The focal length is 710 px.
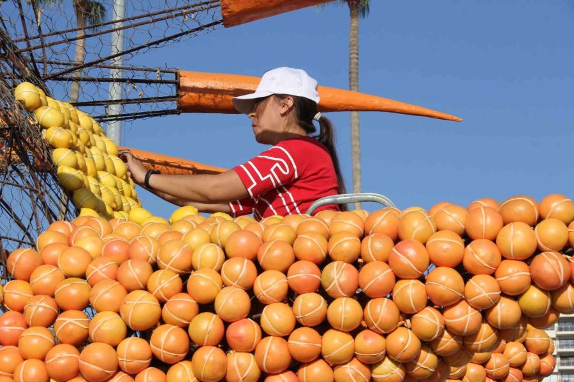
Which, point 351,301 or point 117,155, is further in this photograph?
point 117,155

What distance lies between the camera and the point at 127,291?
7.56 feet

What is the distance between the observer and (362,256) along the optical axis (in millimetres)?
2203

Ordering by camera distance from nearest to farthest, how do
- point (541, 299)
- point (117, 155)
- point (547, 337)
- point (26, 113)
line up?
1. point (541, 299)
2. point (547, 337)
3. point (26, 113)
4. point (117, 155)

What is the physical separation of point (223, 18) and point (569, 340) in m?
46.2

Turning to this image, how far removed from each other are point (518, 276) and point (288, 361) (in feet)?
2.35

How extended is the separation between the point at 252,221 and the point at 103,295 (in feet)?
1.98

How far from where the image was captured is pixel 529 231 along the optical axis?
2.09 metres

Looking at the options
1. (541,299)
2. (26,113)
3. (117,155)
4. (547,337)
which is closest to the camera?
(541,299)

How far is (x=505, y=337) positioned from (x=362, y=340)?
0.48 metres

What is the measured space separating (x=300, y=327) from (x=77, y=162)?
1815mm

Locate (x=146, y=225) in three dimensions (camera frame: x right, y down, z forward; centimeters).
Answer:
(-52, 13, 263)

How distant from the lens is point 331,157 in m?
3.76

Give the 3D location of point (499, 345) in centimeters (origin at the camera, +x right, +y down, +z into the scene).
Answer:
(74, 54, 248)

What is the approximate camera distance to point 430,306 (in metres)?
2.15

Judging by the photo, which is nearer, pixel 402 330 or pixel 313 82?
pixel 402 330

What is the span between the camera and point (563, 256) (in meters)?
2.09

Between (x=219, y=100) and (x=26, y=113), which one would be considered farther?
(x=219, y=100)

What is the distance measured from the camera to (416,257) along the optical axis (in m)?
2.11

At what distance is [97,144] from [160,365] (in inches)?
78.2

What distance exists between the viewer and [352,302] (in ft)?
6.91

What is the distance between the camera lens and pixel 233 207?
3834 millimetres

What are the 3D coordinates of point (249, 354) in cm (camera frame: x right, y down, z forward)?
(-11, 49, 214)
